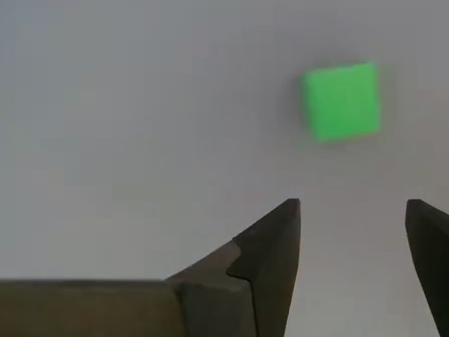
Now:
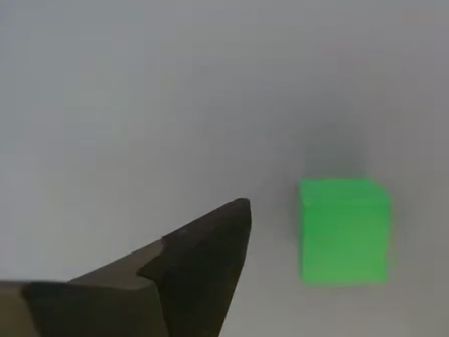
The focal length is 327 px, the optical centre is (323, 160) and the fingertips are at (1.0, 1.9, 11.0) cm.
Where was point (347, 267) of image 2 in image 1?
[351, 125]
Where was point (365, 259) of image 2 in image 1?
[364, 117]
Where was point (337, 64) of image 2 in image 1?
out of view
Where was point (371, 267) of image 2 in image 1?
[369, 122]
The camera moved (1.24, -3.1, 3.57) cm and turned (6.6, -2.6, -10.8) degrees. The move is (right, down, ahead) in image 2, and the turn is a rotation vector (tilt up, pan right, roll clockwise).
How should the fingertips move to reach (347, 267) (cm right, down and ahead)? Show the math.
Match in image 1: (351, 125)
Lens distortion: small
Corrected for the turn = (351, 125) rotated by (-6.6, 2.6, 10.8) degrees = (368, 170)
Parallax in y = 170 - 267 = -97 px
Pixels from centre = 170 - 160 = 10 px
Depth = (focal length × move down - pixels from centre × move ahead) / parallax = (327 × (-3.1) - 10 × 3.57) / (-97) = (-1013.7 - 35.7) / (-97) = -1049.4 / (-97) = 10.8 cm
Right of the camera = (x - centre x) × depth / focal length = (347 - 323) × 10.8 / 327 = 0.8 cm
Down from the camera = (y - centre y) × depth / focal length = (267 - 160) × 10.8 / 327 = 3.5 cm
From the fingertips = (right, down, depth) - fingertips = (0.8, 3.5, 10.8) - (1.0, 1.9, 11.0) = (-0.2, 1.6, -0.2) cm
Between the fingers? maybe
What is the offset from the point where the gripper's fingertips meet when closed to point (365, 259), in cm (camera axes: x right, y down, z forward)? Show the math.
Match in image 1: (364, 117)
Lens distortion: small
Corrected for the turn = (364, 117) rotated by (-6.6, 2.6, 10.8) degrees = (383, 164)
Parallax in y = 164 - 259 = -95 px
Pixels from centre = 164 - 160 = 4 px
Depth = (focal length × move down - pixels from centre × move ahead) / parallax = (327 × (-3.1) - 4 × 3.57) / (-95) = (-1013.7 - 14.28) / (-95) = -1027.98 / (-95) = 10.8 cm
Right of the camera = (x - centre x) × depth / focal length = (365 - 323) × 10.8 / 327 = 1.4 cm
Down from the camera = (y - centre y) × depth / focal length = (259 - 160) × 10.8 / 327 = 3.3 cm
From the fingertips = (right, down, depth) - fingertips = (1.4, 3.3, 10.8) - (1.0, 1.9, 11.0) = (0.4, 1.4, -0.2) cm
Between the fingers? maybe
